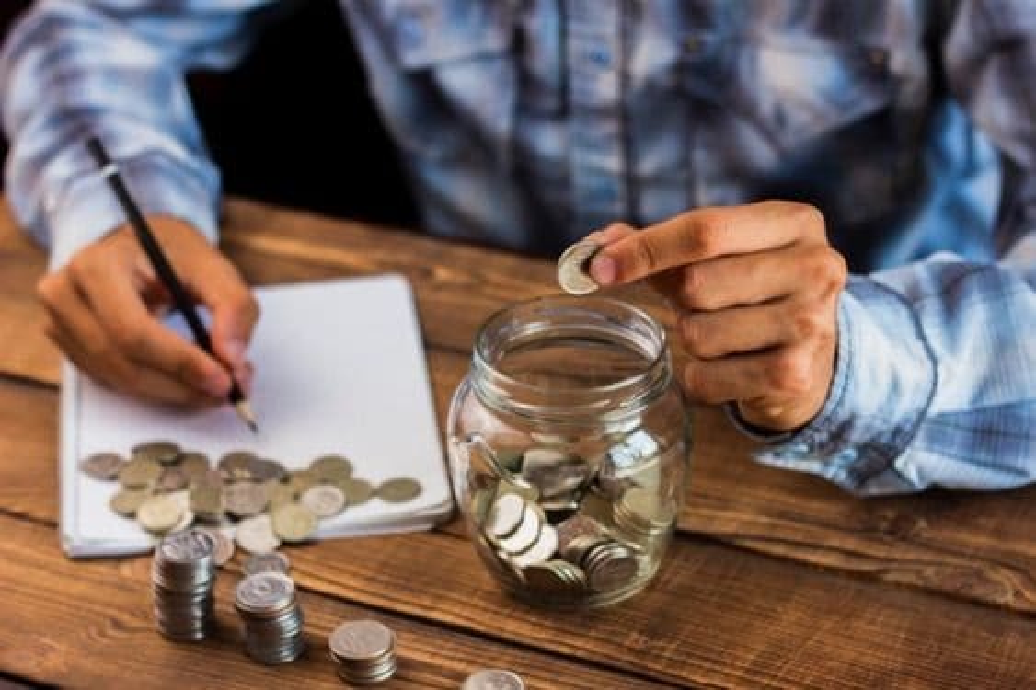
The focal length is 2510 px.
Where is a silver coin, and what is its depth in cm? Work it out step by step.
Position in the image: (361, 641)
Opposite edges: (330, 643), (394, 637)
Size in the image = √((394 − 330)² + (643 − 637)²) = 64 px
True size ≈ 2.2 cm
Distance from the camera = focal length × true size ÷ size in the image = 2510 × 2.2 ÷ 64 = 86.3 cm
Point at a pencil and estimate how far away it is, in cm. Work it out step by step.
Position in the image: (164, 269)
Opposite edges: (91, 137), (256, 431)
Size in the image = √((256 − 91)² + (431 − 137)²) = 337 px
True size ≈ 14.0 cm
Distance from the camera = focal length × true size ÷ size in the image = 2510 × 14.0 ÷ 337 = 104.3 cm
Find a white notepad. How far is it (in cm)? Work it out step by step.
Position in the image: (297, 405)
Opposite edges: (61, 471), (425, 372)
Size in the image = √((425 − 61)² + (471 − 372)²) = 377 px
True size ≈ 15.1 cm
Distance from the camera = focal length × true size ÷ size in the image = 2510 × 15.1 ÷ 377 = 100.5 cm
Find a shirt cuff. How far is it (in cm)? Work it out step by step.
Position in the image: (863, 396)
Opposite edges: (828, 479), (904, 300)
Size in the image = √((904 − 828)² + (479 − 300)²) = 194 px
True size ≈ 7.3 cm
Distance from the camera = focal length × true size ÷ size in the image = 2510 × 7.3 ÷ 194 = 94.4 cm
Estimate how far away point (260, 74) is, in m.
1.366
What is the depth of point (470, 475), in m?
0.895
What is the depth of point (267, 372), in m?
1.025
